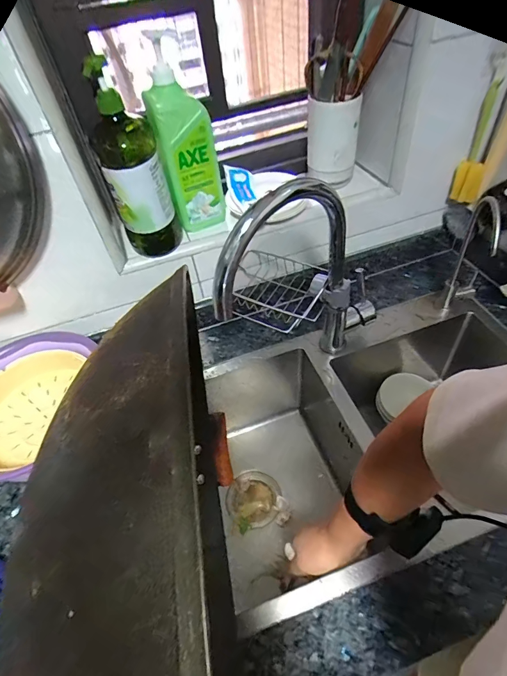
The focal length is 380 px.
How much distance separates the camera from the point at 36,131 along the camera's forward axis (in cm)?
47.9

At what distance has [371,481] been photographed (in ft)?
1.388

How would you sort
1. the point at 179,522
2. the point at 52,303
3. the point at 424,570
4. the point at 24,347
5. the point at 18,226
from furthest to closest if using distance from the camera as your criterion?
the point at 52,303
the point at 24,347
the point at 18,226
the point at 424,570
the point at 179,522

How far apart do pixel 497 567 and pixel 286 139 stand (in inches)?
31.77

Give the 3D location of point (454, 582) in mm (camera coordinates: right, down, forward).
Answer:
(248, 302, 464)

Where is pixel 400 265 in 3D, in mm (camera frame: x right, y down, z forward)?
(336, -165, 860)

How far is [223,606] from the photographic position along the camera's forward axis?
46.3cm

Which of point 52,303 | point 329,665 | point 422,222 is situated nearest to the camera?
point 329,665

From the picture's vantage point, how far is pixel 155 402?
138mm

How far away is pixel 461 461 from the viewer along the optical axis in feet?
0.933

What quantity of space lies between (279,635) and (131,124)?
696 millimetres

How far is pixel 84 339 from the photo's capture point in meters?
0.680

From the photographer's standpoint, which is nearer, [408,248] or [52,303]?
[52,303]

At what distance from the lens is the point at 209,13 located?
0.556 metres

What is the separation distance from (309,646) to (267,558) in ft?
0.846

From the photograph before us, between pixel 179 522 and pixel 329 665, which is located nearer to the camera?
pixel 179 522

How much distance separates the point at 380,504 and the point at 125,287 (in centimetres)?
57.6

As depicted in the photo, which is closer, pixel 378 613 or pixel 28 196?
pixel 378 613

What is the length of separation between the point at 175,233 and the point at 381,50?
1.515ft

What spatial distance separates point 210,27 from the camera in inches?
22.46

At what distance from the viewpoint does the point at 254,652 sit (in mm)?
439

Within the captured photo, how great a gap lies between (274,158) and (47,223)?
1.712 feet

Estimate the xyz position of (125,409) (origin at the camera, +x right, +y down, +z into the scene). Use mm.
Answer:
(-49, 28, 145)
